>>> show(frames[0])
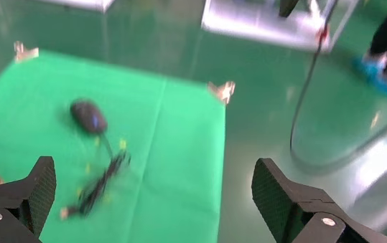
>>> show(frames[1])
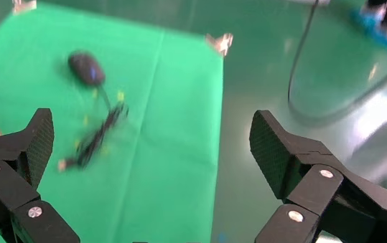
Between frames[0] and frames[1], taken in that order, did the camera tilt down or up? down
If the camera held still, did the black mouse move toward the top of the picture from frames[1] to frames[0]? no
